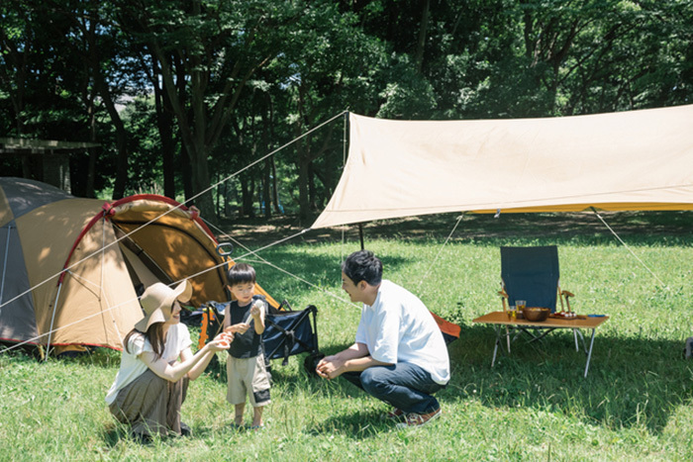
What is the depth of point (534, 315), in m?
4.680
